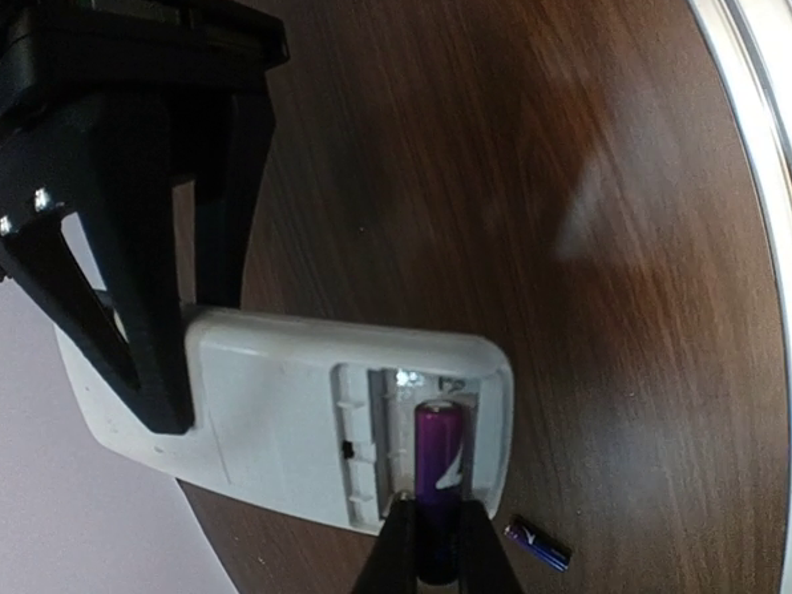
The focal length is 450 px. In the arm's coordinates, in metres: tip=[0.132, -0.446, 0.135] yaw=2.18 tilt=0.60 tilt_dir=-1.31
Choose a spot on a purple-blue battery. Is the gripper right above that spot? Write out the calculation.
Purple-blue battery: pixel (440, 420)
Going straight down, the gripper lands at: (437, 520)
Error right in the image ≈ 0.003 m
Error up in the image ≈ 0.030 m
Image right, in the arm's axes = (cos(yaw), sin(yaw)) = (cos(2.18), sin(2.18)) = (-0.572, 0.820)
Image up, in the arm's axes = (-sin(yaw), cos(yaw)) = (-0.820, -0.572)
Move = error right · image right + error up · image up = 0.003 · (-0.572, 0.820) + 0.030 · (-0.820, -0.572) = (-0.026, -0.015) m
Goal = tip + move = (0.132, -0.446) + (-0.026, -0.015) = (0.106, -0.461) m
Length of the move = √((-0.026)² + (-0.015)²) = 0.030 m
Lined up (within 0.02 m)? 0.030 ≥ 0.02, so no
